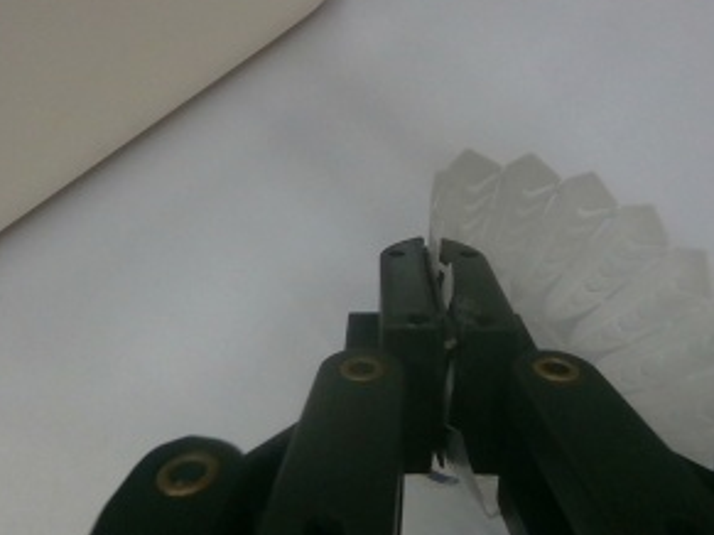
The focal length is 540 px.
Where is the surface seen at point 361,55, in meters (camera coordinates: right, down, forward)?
(0.002, -0.084, 0.209)

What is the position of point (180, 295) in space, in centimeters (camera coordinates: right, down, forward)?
(-5.8, 0.9, 17.7)

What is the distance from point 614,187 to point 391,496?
0.159 m

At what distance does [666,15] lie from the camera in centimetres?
20.4

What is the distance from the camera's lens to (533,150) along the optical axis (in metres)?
0.186

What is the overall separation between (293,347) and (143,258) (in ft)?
0.202

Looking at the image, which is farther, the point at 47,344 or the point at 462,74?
the point at 462,74

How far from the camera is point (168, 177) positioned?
7.65 inches

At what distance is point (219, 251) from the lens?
18.2 centimetres

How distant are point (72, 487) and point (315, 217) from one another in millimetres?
108

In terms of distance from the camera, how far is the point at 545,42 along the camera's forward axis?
204 millimetres

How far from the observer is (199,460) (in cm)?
6.1

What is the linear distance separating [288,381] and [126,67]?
0.359 ft

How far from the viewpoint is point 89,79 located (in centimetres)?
16.1

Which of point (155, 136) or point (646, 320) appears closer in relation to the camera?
point (646, 320)

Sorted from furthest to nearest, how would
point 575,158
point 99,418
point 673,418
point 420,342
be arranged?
1. point 575,158
2. point 99,418
3. point 673,418
4. point 420,342

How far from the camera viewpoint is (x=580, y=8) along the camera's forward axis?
0.687 ft

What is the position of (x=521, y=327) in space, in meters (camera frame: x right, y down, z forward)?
(0.025, 0.009, 0.082)

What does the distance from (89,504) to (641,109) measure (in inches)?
8.72

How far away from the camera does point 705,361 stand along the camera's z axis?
14.7 cm

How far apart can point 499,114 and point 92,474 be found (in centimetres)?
17.7

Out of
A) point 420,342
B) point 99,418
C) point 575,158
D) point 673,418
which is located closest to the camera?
point 420,342

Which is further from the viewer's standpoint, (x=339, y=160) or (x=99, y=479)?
(x=339, y=160)
